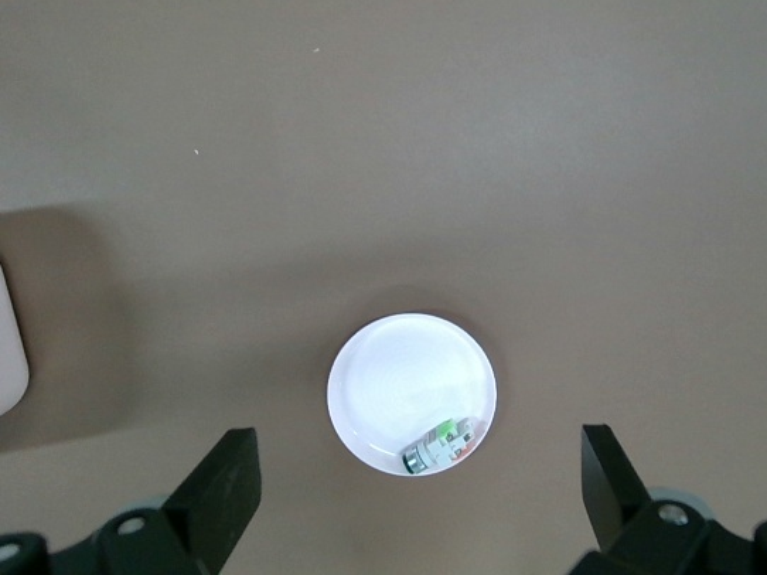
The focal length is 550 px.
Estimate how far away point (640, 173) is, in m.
0.598
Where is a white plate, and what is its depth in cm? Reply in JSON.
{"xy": [411, 373], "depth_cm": 60.6}
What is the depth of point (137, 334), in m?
0.598
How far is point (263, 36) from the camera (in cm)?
57.1
